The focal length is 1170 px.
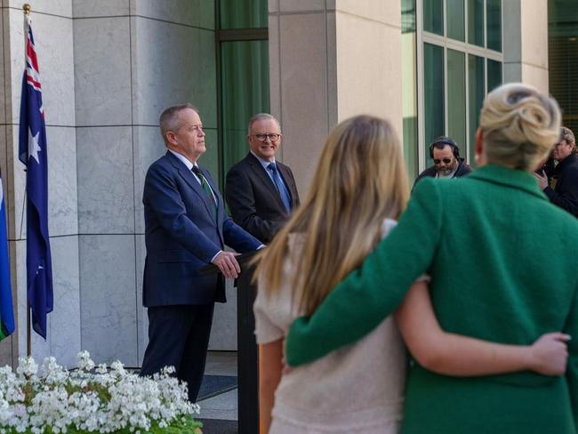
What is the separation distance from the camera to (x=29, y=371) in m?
5.74

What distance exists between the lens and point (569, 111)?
19.9 metres

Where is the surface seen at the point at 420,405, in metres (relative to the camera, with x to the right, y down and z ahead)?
(0.32, 0.46, 2.86)

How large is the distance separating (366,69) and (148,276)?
4.10m

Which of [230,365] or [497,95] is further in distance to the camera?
[230,365]

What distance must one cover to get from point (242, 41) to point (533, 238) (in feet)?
28.6

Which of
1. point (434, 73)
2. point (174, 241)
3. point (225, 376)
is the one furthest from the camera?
point (434, 73)

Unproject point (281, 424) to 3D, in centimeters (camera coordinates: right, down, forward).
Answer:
(-2, 54, 307)

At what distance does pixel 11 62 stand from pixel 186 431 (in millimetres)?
4484

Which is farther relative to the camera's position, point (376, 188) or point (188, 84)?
point (188, 84)

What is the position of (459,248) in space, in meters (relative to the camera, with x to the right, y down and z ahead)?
(0.41, 0.08, 2.80)

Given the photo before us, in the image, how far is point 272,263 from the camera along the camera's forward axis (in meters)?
3.04

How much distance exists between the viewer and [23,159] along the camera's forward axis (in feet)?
26.7

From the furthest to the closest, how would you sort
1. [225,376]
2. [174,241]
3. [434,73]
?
[434,73] > [225,376] > [174,241]

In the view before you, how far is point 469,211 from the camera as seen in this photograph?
2.82 meters

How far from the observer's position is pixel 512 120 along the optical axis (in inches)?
111

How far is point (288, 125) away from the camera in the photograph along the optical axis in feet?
32.9

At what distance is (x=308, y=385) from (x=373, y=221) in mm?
452

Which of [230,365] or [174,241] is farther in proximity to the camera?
[230,365]

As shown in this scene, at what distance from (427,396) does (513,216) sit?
0.48 m

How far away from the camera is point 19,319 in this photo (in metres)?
9.03

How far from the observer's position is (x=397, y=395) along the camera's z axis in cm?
297

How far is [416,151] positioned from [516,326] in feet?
34.0
